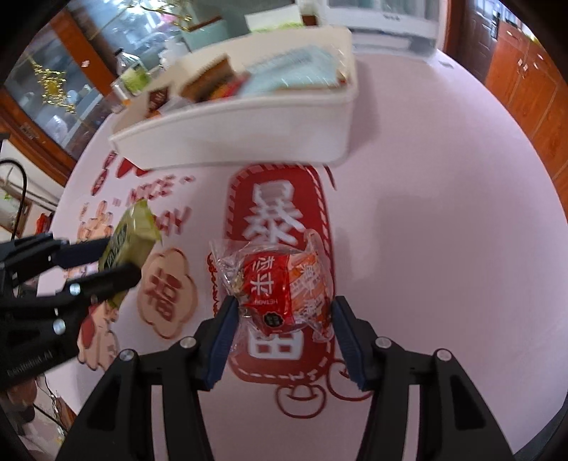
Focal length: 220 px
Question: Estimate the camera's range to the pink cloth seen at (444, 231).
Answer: roughly 15.3 centimeters

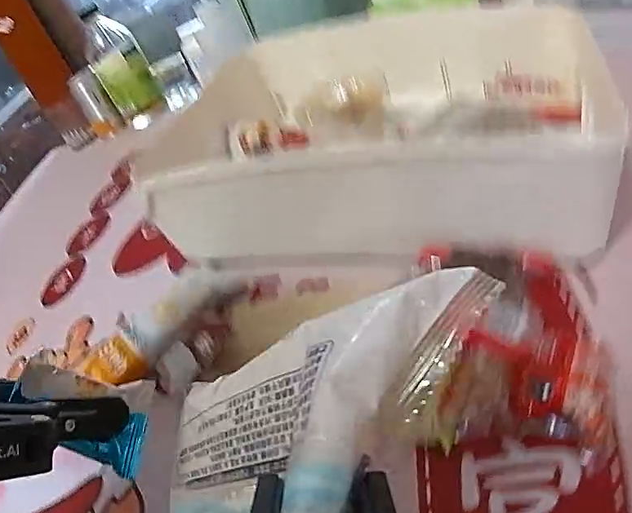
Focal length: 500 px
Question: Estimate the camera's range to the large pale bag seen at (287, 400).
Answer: roughly 12.7 centimeters

